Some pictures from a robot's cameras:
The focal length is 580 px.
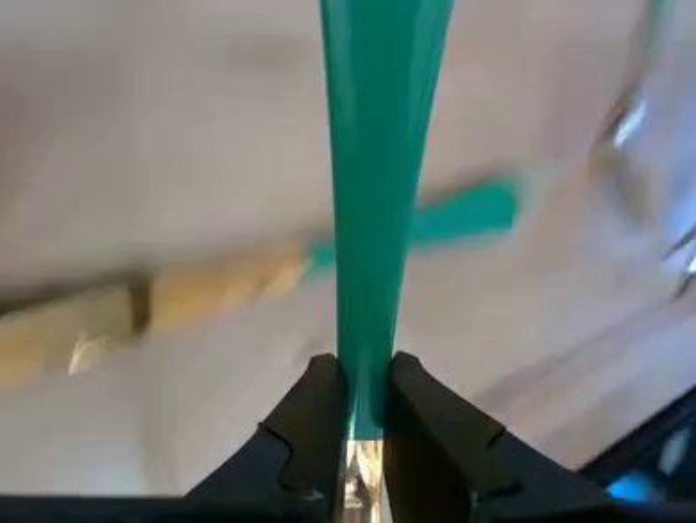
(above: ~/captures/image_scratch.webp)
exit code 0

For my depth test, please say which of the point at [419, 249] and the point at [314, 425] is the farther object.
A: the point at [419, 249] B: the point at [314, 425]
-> A: the point at [419, 249]
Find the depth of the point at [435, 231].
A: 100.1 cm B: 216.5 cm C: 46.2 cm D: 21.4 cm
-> D: 21.4 cm
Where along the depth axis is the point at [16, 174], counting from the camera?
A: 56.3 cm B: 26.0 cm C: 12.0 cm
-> C: 12.0 cm
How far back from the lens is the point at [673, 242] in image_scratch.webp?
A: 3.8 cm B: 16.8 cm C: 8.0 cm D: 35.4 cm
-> D: 35.4 cm
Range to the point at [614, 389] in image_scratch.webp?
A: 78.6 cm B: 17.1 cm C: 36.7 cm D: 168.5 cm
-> C: 36.7 cm
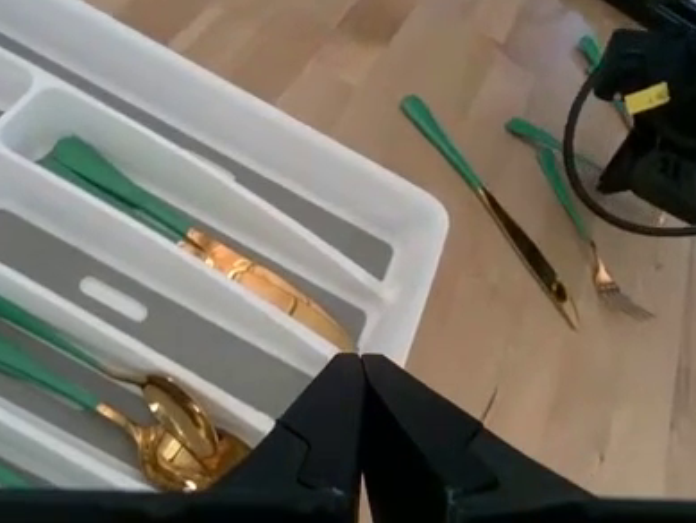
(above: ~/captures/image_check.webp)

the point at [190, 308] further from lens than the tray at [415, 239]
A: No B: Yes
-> A: No
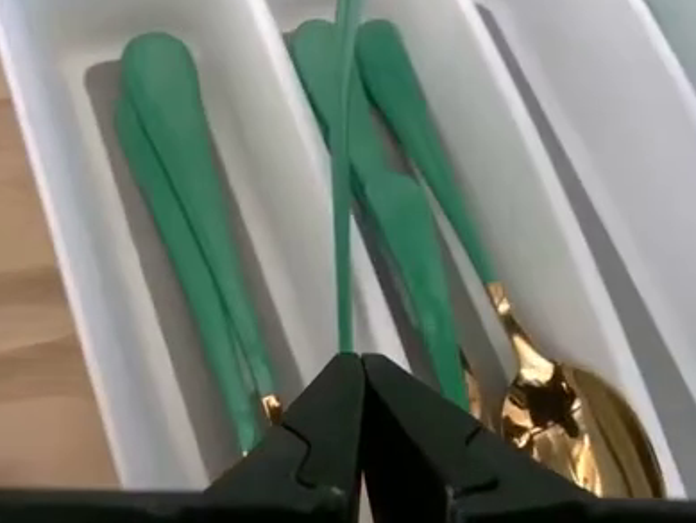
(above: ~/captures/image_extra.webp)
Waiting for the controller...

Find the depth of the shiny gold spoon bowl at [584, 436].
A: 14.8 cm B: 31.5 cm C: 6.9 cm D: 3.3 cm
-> A: 14.8 cm
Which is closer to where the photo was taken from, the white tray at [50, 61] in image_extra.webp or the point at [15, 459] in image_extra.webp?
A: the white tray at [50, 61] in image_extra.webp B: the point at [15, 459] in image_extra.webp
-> B: the point at [15, 459] in image_extra.webp
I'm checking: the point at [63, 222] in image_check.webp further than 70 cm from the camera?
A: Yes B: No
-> B: No
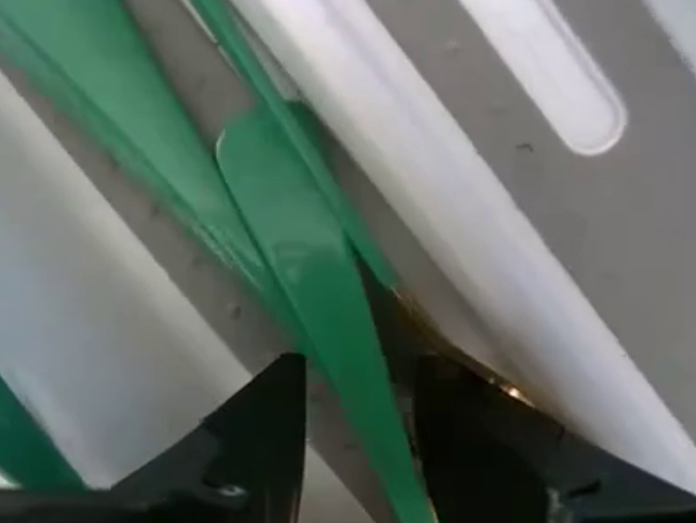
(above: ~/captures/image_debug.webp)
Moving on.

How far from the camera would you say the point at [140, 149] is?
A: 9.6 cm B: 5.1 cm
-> A: 9.6 cm
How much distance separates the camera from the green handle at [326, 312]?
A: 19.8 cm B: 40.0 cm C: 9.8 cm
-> C: 9.8 cm
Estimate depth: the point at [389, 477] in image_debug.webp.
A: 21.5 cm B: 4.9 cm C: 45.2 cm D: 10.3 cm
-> D: 10.3 cm
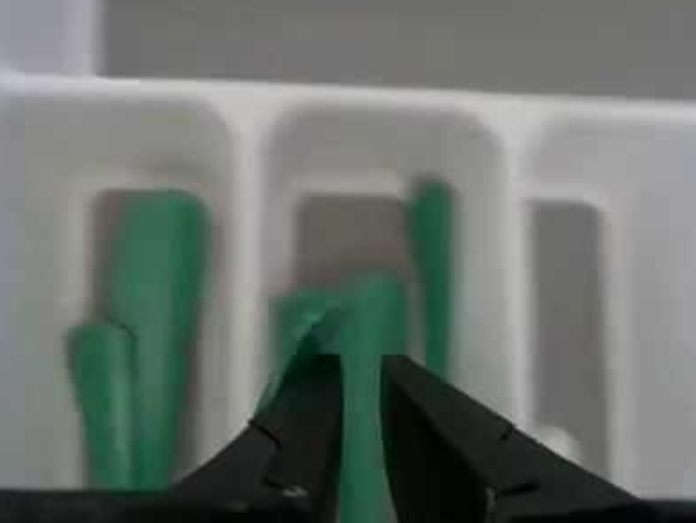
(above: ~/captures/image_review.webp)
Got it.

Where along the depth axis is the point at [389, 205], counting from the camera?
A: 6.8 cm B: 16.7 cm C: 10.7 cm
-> B: 16.7 cm
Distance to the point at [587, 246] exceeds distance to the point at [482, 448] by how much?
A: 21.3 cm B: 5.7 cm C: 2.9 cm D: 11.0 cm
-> D: 11.0 cm
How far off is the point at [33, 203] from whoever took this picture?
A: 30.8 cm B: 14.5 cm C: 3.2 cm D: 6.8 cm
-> B: 14.5 cm
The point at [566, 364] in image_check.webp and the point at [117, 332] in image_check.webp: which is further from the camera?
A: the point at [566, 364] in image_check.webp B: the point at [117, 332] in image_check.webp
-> A: the point at [566, 364] in image_check.webp
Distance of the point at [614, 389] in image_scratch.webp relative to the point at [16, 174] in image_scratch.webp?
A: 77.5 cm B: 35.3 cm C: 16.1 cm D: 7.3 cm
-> B: 35.3 cm
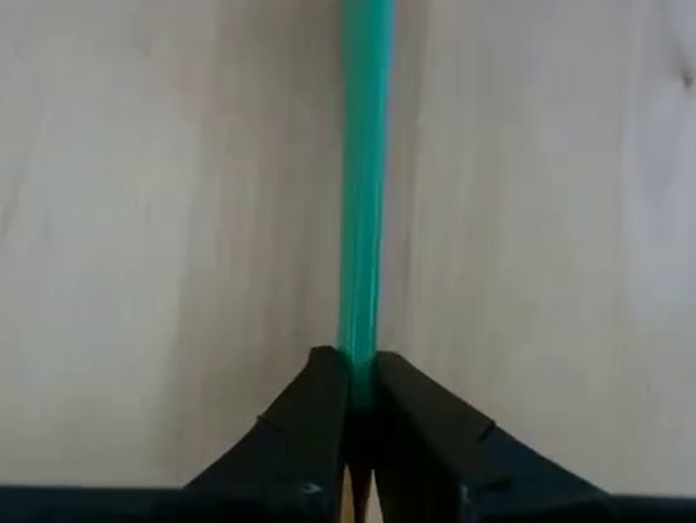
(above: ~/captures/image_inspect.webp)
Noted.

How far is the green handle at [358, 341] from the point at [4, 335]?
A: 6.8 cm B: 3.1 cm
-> A: 6.8 cm
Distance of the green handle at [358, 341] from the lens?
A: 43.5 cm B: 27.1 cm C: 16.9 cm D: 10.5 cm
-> D: 10.5 cm
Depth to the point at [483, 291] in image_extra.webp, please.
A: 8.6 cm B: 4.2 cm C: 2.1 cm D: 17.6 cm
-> D: 17.6 cm
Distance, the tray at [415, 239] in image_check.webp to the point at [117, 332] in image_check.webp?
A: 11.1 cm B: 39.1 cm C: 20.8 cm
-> C: 20.8 cm
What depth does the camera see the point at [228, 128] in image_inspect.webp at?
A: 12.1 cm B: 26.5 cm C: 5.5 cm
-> A: 12.1 cm
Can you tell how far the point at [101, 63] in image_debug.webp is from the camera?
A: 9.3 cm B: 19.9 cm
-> A: 9.3 cm
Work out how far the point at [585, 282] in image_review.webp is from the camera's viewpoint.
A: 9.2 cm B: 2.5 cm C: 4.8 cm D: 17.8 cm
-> D: 17.8 cm
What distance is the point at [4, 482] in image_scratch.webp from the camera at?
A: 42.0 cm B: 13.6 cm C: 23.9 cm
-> B: 13.6 cm
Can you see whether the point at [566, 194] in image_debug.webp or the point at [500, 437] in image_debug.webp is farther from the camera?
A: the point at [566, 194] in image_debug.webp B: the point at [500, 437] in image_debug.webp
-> A: the point at [566, 194] in image_debug.webp
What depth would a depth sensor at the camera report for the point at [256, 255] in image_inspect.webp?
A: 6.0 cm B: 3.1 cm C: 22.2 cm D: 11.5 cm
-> D: 11.5 cm
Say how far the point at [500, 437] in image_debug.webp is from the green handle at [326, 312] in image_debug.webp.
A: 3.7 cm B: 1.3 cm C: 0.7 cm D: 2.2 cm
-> A: 3.7 cm
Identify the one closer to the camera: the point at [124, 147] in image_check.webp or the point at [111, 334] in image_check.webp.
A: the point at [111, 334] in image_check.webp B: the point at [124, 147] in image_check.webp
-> A: the point at [111, 334] in image_check.webp
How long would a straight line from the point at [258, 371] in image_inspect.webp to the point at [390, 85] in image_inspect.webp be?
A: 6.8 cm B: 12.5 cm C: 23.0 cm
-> A: 6.8 cm
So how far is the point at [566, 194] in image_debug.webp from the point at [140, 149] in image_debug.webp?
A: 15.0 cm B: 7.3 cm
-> B: 7.3 cm
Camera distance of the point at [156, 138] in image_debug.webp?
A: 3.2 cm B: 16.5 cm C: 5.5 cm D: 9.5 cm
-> D: 9.5 cm
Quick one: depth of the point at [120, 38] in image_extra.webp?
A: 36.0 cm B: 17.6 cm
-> B: 17.6 cm
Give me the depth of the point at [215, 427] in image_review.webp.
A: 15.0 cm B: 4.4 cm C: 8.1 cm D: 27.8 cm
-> A: 15.0 cm
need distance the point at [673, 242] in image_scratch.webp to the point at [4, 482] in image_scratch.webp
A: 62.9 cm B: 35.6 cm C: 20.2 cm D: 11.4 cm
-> B: 35.6 cm
